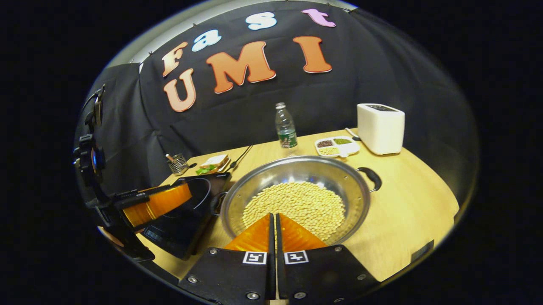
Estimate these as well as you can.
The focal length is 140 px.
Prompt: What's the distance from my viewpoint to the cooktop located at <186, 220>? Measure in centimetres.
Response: 22

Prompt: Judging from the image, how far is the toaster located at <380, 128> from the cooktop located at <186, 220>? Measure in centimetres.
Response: 56

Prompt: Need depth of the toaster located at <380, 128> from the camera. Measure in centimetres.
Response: 29

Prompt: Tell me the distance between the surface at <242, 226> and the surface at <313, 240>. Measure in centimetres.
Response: 18

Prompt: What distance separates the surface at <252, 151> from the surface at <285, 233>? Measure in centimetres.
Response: 54

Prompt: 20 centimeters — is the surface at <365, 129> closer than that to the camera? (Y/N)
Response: N

